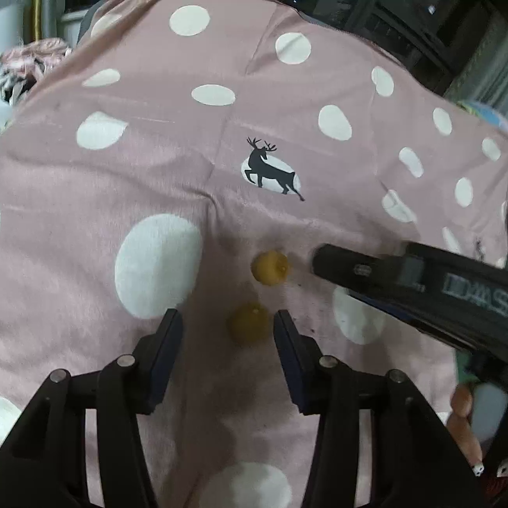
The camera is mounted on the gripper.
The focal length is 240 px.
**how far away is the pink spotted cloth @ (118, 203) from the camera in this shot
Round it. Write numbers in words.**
sixteen centimetres

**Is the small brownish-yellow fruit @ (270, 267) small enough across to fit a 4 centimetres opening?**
yes

